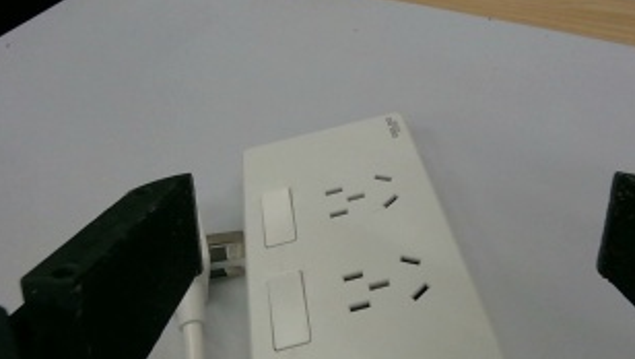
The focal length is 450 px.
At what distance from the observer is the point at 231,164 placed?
0.27 meters

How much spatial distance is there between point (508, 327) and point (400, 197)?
6.7 cm

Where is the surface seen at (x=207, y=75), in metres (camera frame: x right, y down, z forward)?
(-0.079, -0.076, 0.329)

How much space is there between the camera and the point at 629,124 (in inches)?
8.73

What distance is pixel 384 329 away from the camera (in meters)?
0.16

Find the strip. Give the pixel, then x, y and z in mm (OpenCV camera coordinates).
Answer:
(355, 265), at (15, 34, 178)

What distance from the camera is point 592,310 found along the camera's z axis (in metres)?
0.17

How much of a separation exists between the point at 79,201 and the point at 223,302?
121 mm

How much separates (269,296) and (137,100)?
210 mm

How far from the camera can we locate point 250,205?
0.21 meters

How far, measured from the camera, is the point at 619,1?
0.32 meters

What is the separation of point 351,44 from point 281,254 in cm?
18.6

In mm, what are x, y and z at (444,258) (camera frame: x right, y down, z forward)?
(49, 31, 171)

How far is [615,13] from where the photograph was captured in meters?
0.31

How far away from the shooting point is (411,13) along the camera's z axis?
1.078 feet

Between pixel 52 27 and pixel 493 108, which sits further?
pixel 52 27

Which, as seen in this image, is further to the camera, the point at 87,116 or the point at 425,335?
the point at 87,116

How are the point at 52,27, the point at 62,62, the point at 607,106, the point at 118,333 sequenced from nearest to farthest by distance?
the point at 118,333 → the point at 607,106 → the point at 62,62 → the point at 52,27
